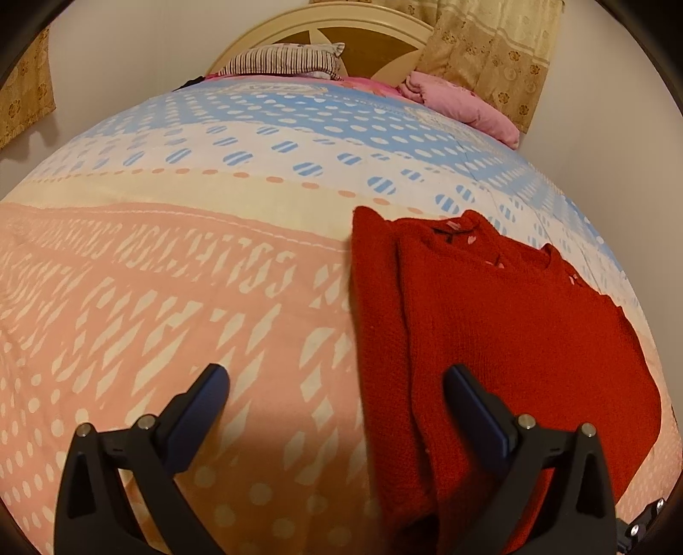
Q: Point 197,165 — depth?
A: about 213 millimetres
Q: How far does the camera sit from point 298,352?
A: about 122 millimetres
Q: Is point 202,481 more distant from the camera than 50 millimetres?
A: yep
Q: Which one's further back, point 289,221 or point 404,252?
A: point 289,221
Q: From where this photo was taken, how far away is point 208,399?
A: about 86 millimetres
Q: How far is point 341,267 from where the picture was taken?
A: about 162 millimetres
